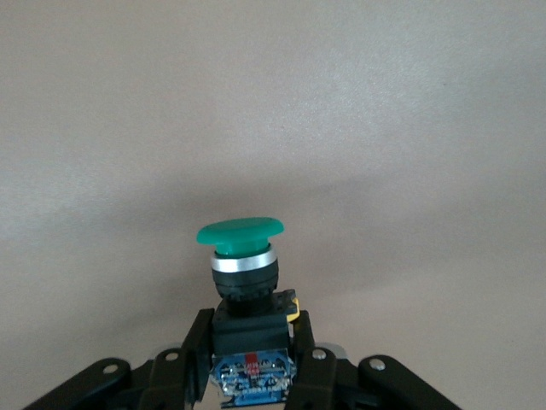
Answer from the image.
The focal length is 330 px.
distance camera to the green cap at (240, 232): 143 mm.
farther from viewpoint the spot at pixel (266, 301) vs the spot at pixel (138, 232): The spot at pixel (138, 232).
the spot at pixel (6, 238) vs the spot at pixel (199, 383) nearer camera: The spot at pixel (199, 383).
